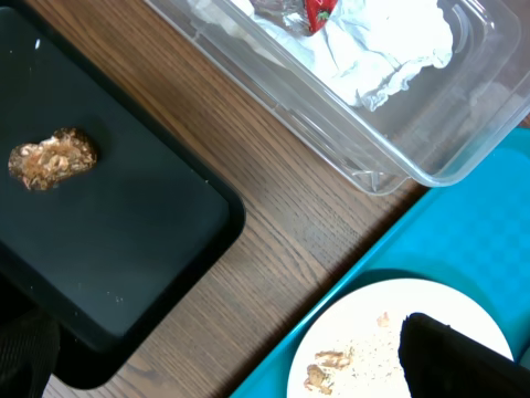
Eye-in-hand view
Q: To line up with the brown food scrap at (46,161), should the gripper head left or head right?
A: Left
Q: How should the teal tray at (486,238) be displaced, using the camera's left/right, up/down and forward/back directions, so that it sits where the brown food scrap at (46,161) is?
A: Left by 14.3 inches; up by 2.5 inches; back by 1.5 inches
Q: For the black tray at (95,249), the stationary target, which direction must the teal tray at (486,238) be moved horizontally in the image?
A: Left
